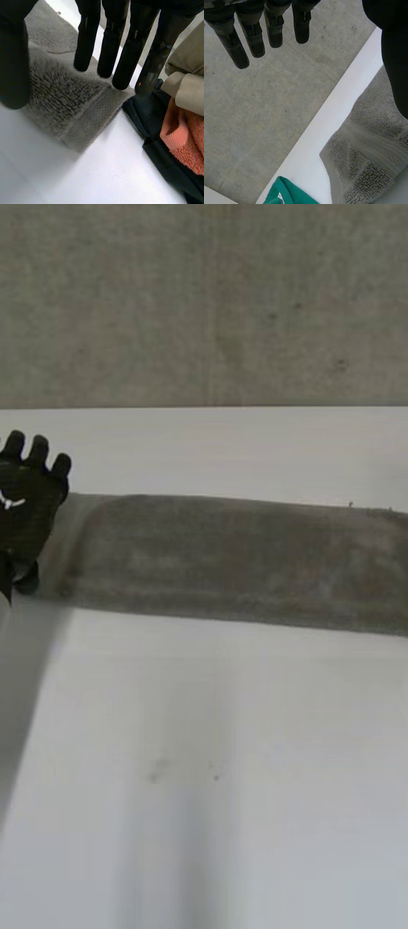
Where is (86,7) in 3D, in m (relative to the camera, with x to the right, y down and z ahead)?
(-0.011, -0.071, 0.124)

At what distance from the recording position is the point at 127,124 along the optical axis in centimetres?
22.7

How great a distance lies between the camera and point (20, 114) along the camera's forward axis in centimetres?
12.3

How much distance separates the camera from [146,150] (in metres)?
0.212

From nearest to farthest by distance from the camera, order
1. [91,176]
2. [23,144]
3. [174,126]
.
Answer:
[23,144] < [91,176] < [174,126]

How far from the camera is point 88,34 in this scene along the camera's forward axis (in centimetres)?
13.6

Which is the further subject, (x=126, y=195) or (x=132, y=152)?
(x=132, y=152)

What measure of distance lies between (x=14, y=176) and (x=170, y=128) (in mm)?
167

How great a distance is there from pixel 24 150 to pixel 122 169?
9.5 cm

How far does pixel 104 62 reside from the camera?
0.463 feet

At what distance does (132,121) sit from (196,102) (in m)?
0.092

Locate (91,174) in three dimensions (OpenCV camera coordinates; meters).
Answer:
(-0.008, 0.058, 0.133)

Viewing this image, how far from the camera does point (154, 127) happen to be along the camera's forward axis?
209 mm

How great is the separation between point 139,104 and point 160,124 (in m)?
0.035

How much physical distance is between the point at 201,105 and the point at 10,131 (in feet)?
0.538

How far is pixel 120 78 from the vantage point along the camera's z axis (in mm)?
132

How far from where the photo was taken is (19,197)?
0.089 meters

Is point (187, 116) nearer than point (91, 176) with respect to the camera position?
No

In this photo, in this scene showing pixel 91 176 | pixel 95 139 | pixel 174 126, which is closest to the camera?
pixel 91 176

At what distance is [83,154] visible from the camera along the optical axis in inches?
5.54

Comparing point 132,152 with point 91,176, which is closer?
point 91,176

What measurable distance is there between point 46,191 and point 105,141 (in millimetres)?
82

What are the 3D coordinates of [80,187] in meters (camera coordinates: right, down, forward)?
(-0.016, 0.062, 0.119)
